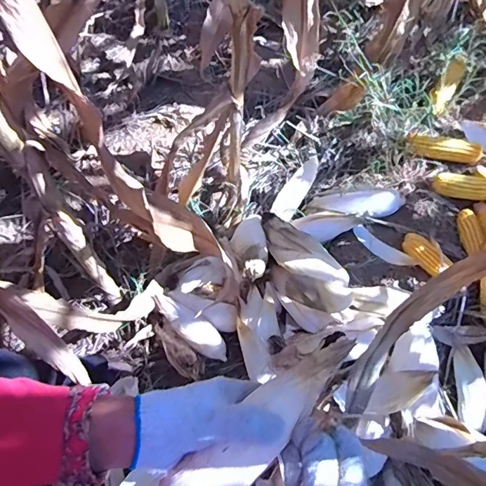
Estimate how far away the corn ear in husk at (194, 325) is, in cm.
84.2
